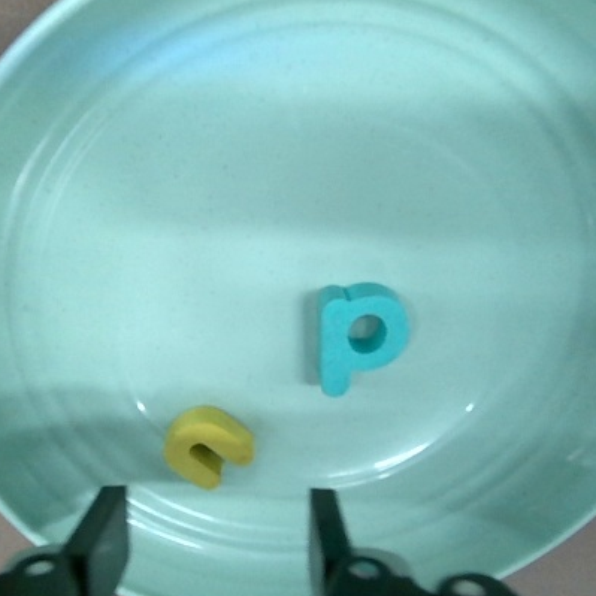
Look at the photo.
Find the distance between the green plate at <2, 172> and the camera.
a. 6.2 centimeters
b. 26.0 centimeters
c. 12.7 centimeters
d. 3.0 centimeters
c

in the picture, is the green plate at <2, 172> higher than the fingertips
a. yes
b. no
a

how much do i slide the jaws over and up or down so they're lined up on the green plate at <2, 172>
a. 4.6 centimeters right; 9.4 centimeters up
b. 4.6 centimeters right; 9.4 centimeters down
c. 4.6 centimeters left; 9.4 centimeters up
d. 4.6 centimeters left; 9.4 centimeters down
c

